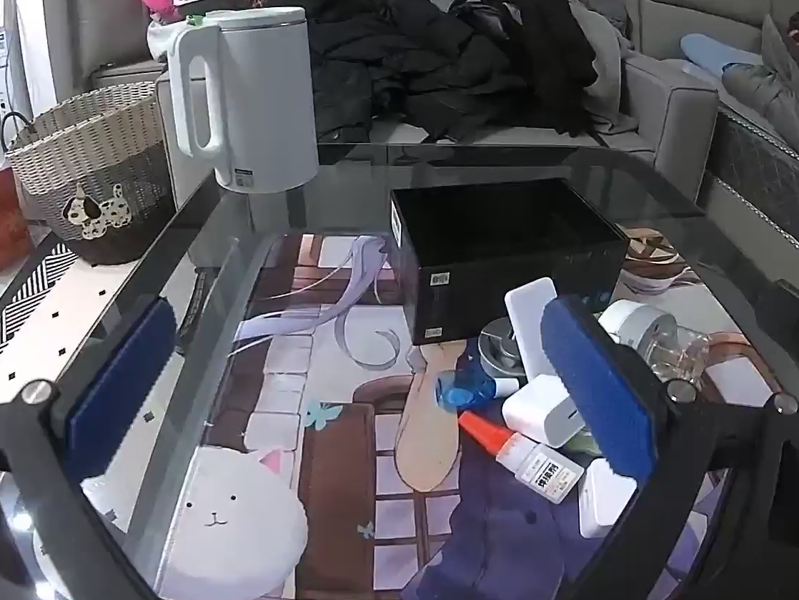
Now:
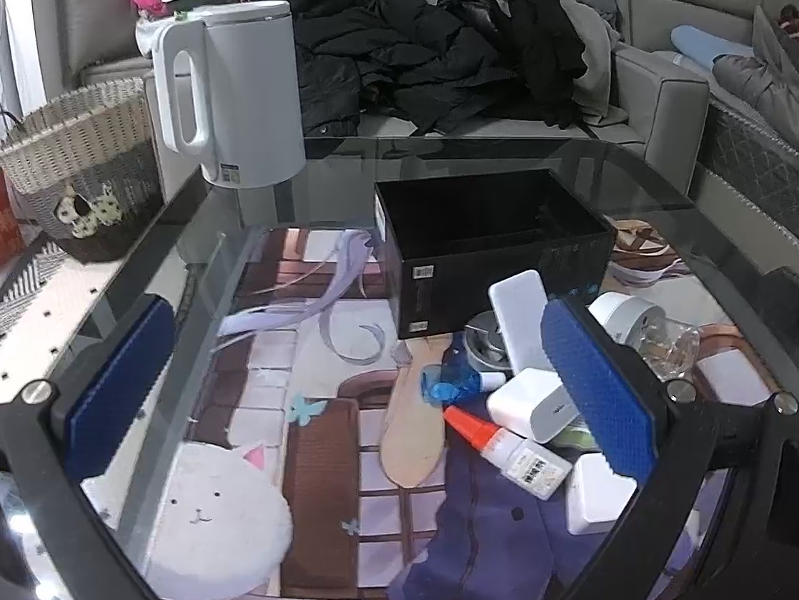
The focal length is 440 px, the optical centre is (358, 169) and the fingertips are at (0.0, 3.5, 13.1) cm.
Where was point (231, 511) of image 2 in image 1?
[246, 514]
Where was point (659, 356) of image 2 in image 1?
[670, 363]
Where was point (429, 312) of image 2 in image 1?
[444, 319]
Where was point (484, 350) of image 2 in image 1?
[499, 356]
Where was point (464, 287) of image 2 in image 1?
[479, 294]
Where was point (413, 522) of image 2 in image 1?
[429, 525]
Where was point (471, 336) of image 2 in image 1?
[485, 342]
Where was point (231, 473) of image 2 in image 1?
[247, 477]
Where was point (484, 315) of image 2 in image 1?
[498, 322]
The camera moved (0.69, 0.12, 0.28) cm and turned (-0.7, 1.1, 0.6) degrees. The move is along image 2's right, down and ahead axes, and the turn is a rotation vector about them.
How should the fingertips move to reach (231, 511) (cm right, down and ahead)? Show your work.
Same point in image 1: (246, 514)
Lens distortion: too large to triangulate
Depth ≈ 17.6 cm
Right of the camera ≈ -6.9 cm
Down from the camera ≈ 18.5 cm
Offset = (right, down, depth) − fingertips = (-6.9, 18.5, 17.6) − (0.0, 3.5, 13.1) = (-6.9, 15.0, 4.5) cm
Would closing now pinch that exact spot? no
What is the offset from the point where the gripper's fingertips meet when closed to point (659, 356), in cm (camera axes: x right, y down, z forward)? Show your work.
Same point in image 1: (670, 363)
Lens distortion: too large to triangulate
Depth ≈ 20.7 cm
Right of the camera ≈ 18.7 cm
Down from the camera ≈ 11.6 cm
Offset = (right, down, depth) − fingertips = (18.7, 11.6, 20.7) − (0.0, 3.5, 13.1) = (18.7, 8.1, 7.6) cm
Would closing now pinch that exact spot? no
